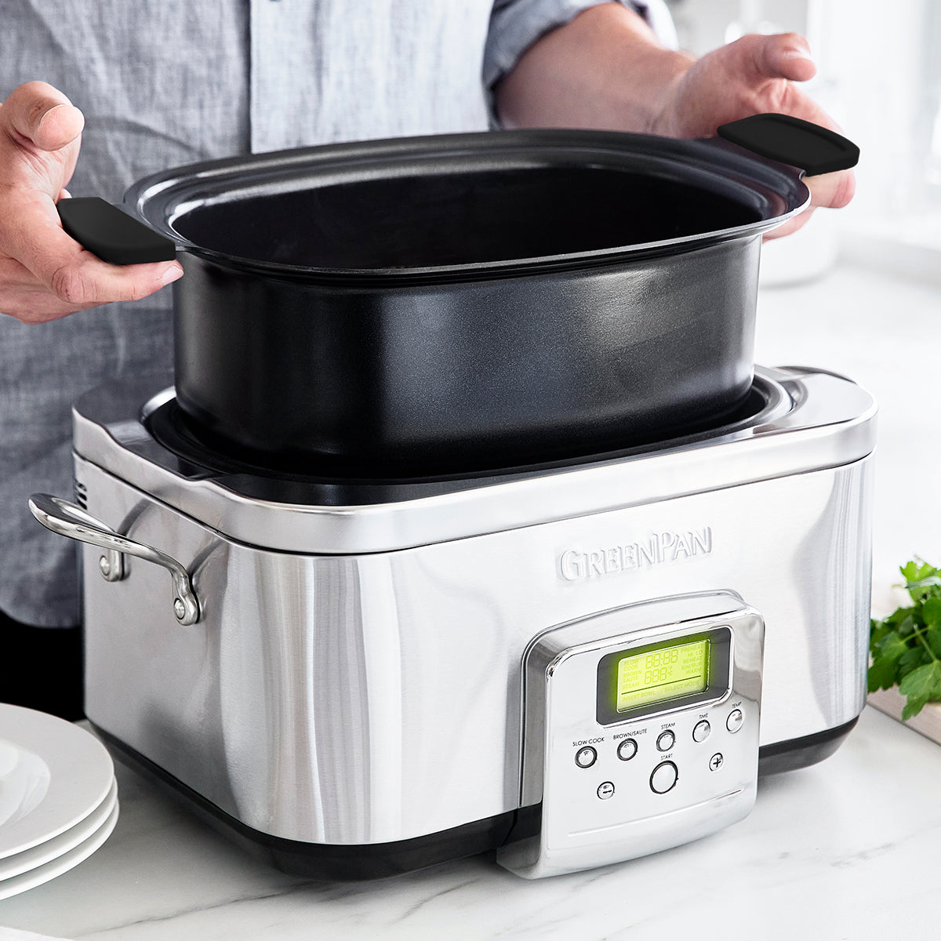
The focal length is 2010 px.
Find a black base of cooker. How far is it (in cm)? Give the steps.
Location: (419, 846)
Opposite edges: (125, 761), (848, 733)
Span in the image = √((848 - 125)² + (761 - 733)²) = 724 px
Actual span ≈ 35.1 cm
Distance from the camera = focal length · actual span / span in the image = 2010 · 35.1 / 724 = 97.4 cm
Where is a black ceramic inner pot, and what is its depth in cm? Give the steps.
Location: (464, 296)
Opposite edges: (176, 319), (757, 268)
Span in the image = √((757 - 176)² + (319 - 268)²) = 583 px
Actual span ≈ 28.3 cm
Distance from the camera = focal length · actual span / span in the image = 2010 · 28.3 / 583 = 97.6 cm
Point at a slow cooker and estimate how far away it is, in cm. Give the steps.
Location: (471, 550)
Opposite edges: (42, 522), (866, 522)
Span in the image = 866 - 42 = 824 px
Actual span ≈ 39.6 cm
Distance from the camera = focal length · actual span / span in the image = 2010 · 39.6 / 824 = 96.6 cm
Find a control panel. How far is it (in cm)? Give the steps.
Location: (639, 730)
Opposite edges: (528, 877), (738, 597)
Span in the image = √((738 - 528)² + (877 - 597)²) = 350 px
Actual span ≈ 17.2 cm
Distance from the camera = focal length · actual span / span in the image = 2010 · 17.2 / 350 = 98.8 cm
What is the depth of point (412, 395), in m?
0.93
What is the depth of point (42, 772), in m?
1.02
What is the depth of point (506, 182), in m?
1.16
